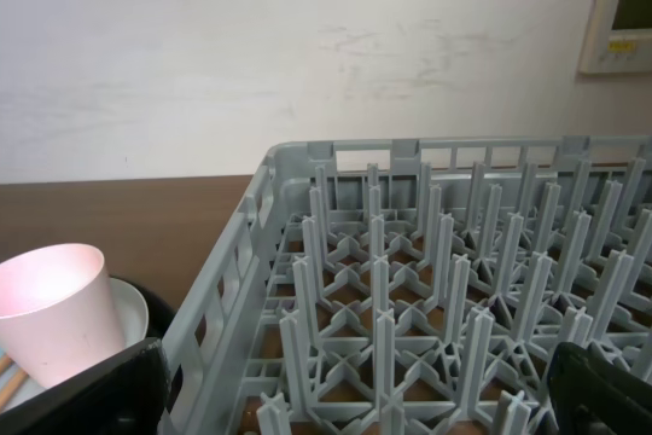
gripper pushed 0.08 m where it points... still short of the pink cup?
=> Yes.
Need the left-right offset of the pink cup wrt the fingertips. In m, please. Leave out the unit. Count right as positive.
=> -0.18
